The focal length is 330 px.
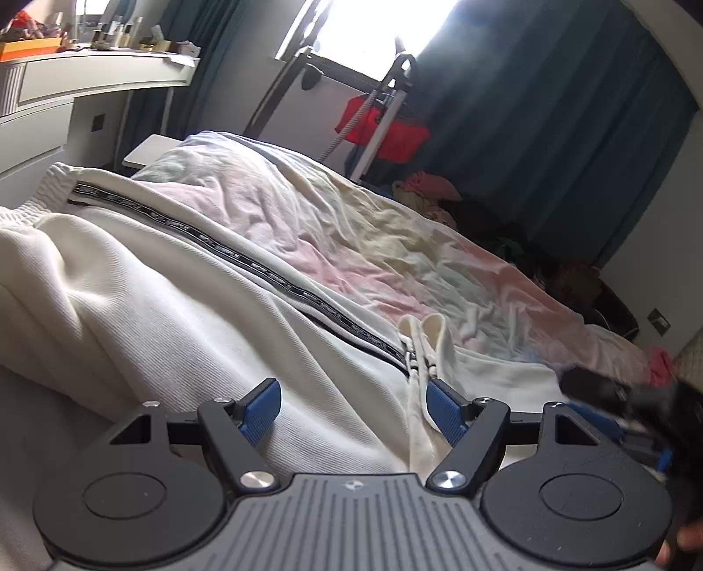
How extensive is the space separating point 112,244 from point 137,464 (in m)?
0.20

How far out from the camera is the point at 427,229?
69.6 cm

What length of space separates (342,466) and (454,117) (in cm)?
175.8

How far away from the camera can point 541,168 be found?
1521 mm

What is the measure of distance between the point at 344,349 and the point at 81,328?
203 millimetres

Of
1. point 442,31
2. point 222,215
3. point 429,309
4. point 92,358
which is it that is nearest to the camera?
point 92,358

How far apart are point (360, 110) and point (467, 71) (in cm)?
75.2

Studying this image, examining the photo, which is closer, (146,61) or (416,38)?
(146,61)

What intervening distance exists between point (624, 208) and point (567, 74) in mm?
975

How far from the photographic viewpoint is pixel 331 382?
23.2cm

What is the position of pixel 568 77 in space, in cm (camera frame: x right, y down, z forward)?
(120.0, -127.1, 118.8)

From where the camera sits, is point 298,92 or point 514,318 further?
point 298,92

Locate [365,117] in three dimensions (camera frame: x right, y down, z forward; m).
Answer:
(0.047, -0.753, 1.157)

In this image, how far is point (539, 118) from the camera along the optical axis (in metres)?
1.37

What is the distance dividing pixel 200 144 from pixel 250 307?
0.46 m

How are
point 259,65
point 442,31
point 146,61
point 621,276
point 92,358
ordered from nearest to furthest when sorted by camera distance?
point 92,358
point 146,61
point 442,31
point 259,65
point 621,276

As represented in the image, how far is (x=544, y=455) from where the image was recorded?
63 millimetres

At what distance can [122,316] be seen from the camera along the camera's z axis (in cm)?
15.3

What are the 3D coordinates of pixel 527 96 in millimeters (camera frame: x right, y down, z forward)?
(939, -1126, 1318)

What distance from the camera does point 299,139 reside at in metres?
1.63

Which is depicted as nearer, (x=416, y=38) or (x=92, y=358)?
(x=92, y=358)

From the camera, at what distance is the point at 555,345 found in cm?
66.1

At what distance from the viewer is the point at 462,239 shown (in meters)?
0.76
